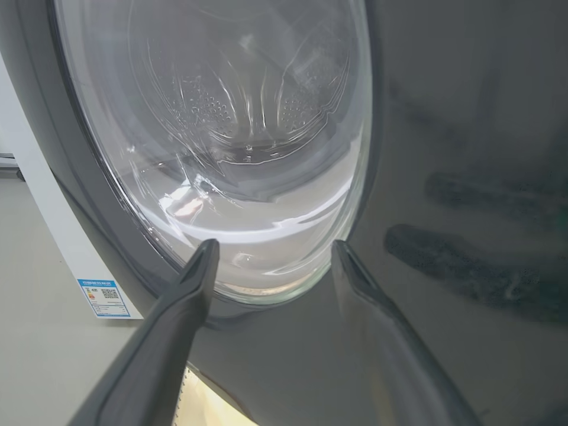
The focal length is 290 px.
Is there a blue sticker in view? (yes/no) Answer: yes
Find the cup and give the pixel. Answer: can't see any cup
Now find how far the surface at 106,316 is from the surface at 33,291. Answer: about 9.0 in
